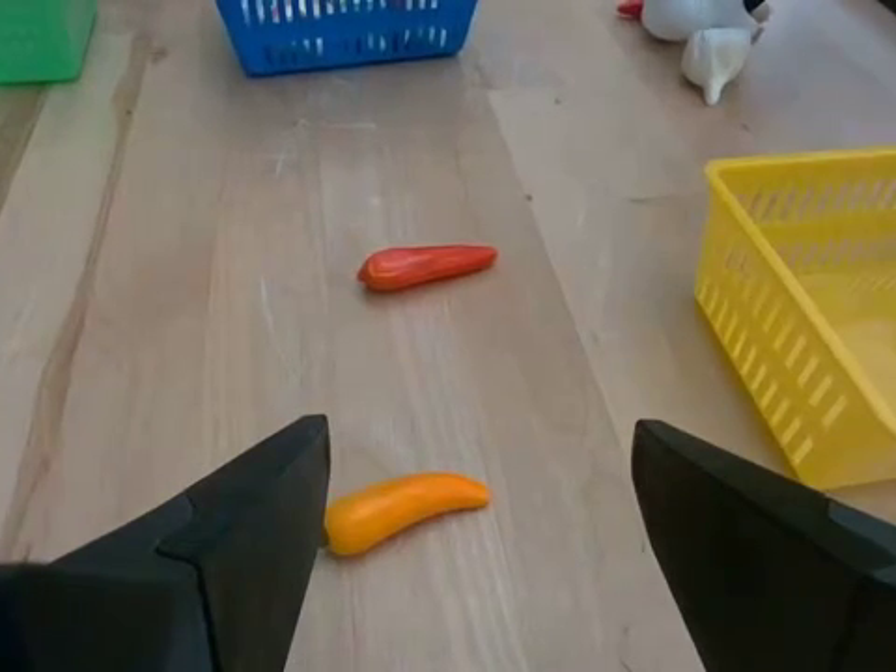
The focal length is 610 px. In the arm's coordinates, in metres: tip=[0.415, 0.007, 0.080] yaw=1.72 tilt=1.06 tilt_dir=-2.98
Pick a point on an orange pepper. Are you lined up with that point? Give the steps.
Orange pepper: pixel (370, 514)
Going straight down, the gripper lands at: (468, 591)
Error right in the image ≈ -0.028 m
Error up in the image ≈ 0.017 m
Image right, in the arm's axes = (cos(yaw), sin(yaw)) = (cos(1.72), sin(1.72)) = (-0.149, 0.989)
Image up, in the arm's axes = (-sin(yaw), cos(yaw)) = (-0.989, -0.149)
Move = error right × image right + error up × image up = -0.028 × (-0.149, 0.989) + 0.017 × (-0.989, -0.149) = (-0.013, -0.030) m
Goal = tip + move = (0.415, 0.007) + (-0.013, -0.030) = (0.402, -0.023) m
Length of the move = √((-0.013)² + (-0.030)²) = 0.033 m
Lined up (within 0.02 m)? 0.033 ≥ 0.02, so no
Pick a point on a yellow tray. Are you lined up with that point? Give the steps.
Yellow tray: pixel (859, 282)
Going straight down, the gripper lands at: (468, 591)
Error right in the image ≈ 0.166 m
Error up in the image ≈ 0.123 m
Image right, in the arm's axes = (cos(yaw), sin(yaw)) = (cos(1.72), sin(1.72)) = (-0.149, 0.989)
Image up, in the arm's axes = (-sin(yaw), cos(yaw)) = (-0.989, -0.149)
Move = error right × image right + error up × image up = 0.166 × (-0.149, 0.989) + 0.123 × (-0.989, -0.149) = (-0.146, 0.146) m
Goal = tip + move = (0.415, 0.007) + (-0.146, 0.146) = (0.269, 0.153) m
Length of the move = √((-0.146)² + 0.146²) = 0.206 m
Lined up (within 0.02 m)? 0.206 ≥ 0.02, so no
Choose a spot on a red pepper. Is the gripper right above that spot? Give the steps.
Red pepper: pixel (402, 267)
Going straight down, the gripper lands at: (468, 591)
Error right in the image ≈ -0.022 m
Error up in the image ≈ 0.118 m
Image right, in the arm's axes = (cos(yaw), sin(yaw)) = (cos(1.72), sin(1.72)) = (-0.149, 0.989)
Image up, in the arm's axes = (-sin(yaw), cos(yaw)) = (-0.989, -0.149)
Move = error right × image right + error up × image up = -0.022 × (-0.149, 0.989) + 0.118 × (-0.989, -0.149) = (-0.113, -0.039) m
Goal = tip + move = (0.415, 0.007) + (-0.113, -0.039) = (0.302, -0.032) m
Length of the move = √((-0.113)² + (-0.039)²) = 0.120 m
Lined up (within 0.02 m)? 0.120 ≥ 0.02, so no
